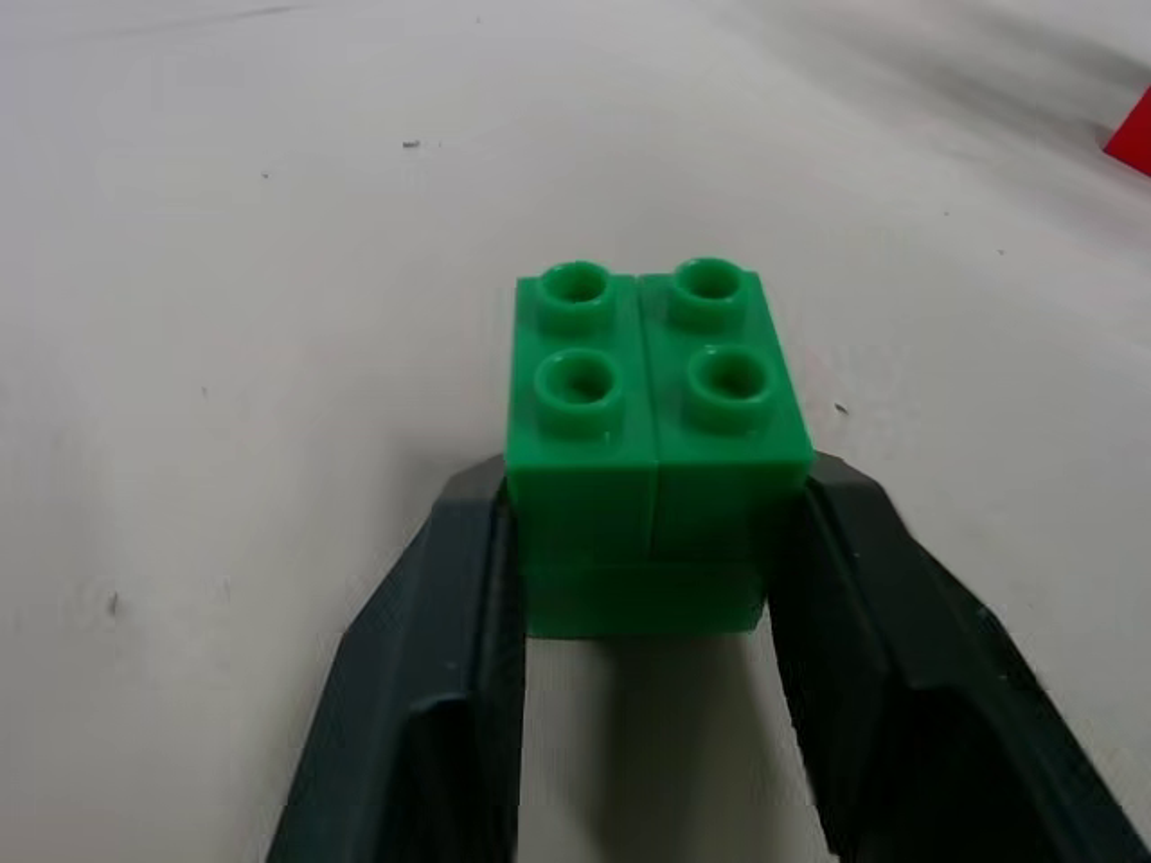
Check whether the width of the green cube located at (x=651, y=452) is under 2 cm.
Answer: Nope
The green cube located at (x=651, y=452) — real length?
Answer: About 4.6 cm
